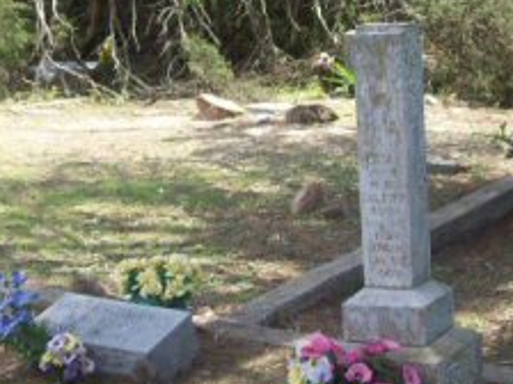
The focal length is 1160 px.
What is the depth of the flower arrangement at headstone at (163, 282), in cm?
541.0
